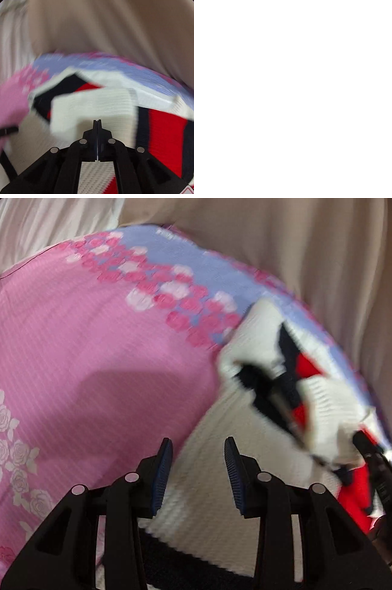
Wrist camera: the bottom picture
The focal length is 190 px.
Query: Less than 0.32 m from the camera: is that where the white knit sweater at [258, 427] is?
Options: Yes | No
Result: Yes
Query: what's the gap in depth from point [254, 511] to the pink bedsheet at [78, 364]
Options: 0.584 m | 0.288 m | 0.142 m | 0.070 m
Result: 0.070 m
Query: Which of point [138, 481] and point [209, 416] is at the greater distance from the camera?
Options: point [209, 416] | point [138, 481]
Result: point [209, 416]
